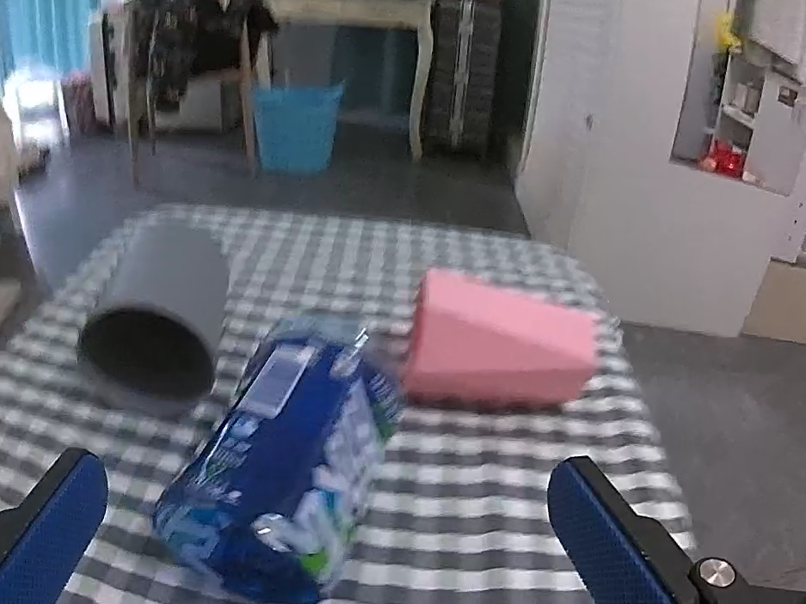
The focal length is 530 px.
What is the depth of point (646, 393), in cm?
103.2
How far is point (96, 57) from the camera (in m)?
2.33
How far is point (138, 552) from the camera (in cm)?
19.8
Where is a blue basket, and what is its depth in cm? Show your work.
Pixel: (294, 122)
Endpoints: (257, 132), (335, 128)
Apparent span = √((335 − 257)² + (132 − 128)²) = 78 px
Physical span ≈ 29.6 cm
Distance = focal length × physical span ÷ apparent span = 530 × 29.6 ÷ 78 = 201.1 cm
